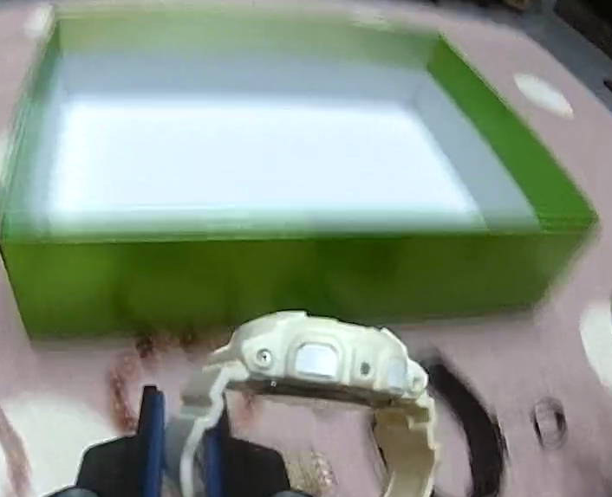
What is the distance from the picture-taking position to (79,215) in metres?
0.265

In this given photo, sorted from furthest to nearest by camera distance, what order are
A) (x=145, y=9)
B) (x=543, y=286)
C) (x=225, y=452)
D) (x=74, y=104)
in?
(x=74, y=104) → (x=145, y=9) → (x=543, y=286) → (x=225, y=452)

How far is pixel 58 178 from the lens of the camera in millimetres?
282

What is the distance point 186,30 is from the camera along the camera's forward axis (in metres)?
0.326

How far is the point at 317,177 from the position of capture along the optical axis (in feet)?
1.093

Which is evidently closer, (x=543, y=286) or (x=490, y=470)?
(x=490, y=470)

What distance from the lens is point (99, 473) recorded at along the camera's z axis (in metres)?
0.081

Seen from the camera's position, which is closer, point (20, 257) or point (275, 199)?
point (20, 257)

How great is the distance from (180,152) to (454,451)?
0.232 meters

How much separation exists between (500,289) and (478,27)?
20.31 inches

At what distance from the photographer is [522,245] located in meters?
0.237

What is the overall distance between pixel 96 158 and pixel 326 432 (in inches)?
8.13

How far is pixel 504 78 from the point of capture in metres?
0.538

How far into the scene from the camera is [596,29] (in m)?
2.429

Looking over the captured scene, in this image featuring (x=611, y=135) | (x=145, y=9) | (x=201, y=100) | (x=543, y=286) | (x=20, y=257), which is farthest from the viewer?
(x=611, y=135)

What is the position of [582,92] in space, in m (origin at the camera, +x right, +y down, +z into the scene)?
(0.359, -0.192, 0.590)

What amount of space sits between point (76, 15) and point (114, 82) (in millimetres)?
58

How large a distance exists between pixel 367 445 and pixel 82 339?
0.435 feet

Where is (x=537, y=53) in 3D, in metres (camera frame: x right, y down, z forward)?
(0.326, -0.259, 0.644)

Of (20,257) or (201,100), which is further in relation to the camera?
(201,100)

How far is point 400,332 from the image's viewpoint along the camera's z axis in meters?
0.264

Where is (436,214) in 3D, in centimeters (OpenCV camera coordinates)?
(8.4, -2.2, 33.3)

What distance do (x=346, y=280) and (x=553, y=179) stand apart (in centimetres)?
14.5
